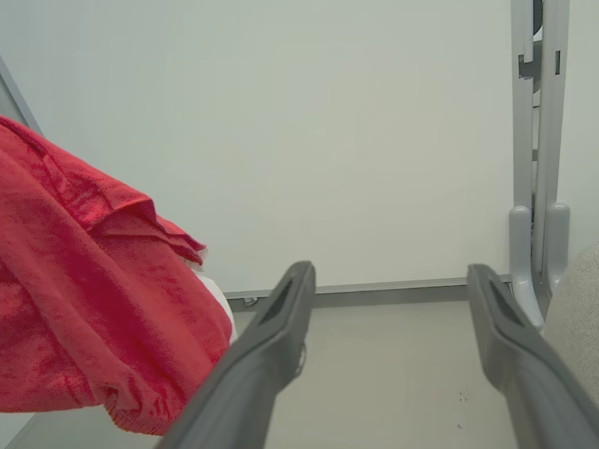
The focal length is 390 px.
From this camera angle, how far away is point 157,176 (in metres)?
0.89

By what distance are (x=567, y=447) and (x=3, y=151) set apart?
0.25m

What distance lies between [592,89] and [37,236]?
0.71 meters

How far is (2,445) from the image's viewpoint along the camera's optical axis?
0.73 m

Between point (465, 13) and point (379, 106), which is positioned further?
point (379, 106)

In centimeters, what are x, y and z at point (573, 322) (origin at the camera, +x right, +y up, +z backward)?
(27.8, -10.1, -34.2)

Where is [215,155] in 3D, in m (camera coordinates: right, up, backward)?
(-0.162, 0.138, -0.820)

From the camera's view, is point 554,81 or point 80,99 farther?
point 80,99

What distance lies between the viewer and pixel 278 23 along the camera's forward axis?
663mm

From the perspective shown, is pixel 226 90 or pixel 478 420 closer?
pixel 478 420

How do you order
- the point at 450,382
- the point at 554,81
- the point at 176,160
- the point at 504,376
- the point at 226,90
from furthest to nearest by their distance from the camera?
the point at 176,160 → the point at 226,90 → the point at 450,382 → the point at 554,81 → the point at 504,376

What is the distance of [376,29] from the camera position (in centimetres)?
61.6

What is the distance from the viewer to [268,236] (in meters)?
0.88

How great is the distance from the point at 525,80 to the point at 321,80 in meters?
0.34

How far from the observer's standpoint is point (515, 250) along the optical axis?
690 mm

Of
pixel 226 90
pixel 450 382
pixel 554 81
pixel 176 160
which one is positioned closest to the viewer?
pixel 554 81

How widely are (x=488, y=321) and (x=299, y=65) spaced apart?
672 millimetres

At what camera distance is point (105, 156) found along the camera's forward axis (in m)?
0.91

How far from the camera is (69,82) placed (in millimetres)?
845

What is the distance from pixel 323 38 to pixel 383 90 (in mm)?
130

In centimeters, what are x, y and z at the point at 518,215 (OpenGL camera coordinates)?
(40.9, 1.9, -65.8)

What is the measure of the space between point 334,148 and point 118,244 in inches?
21.54

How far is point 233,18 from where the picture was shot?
0.68 metres
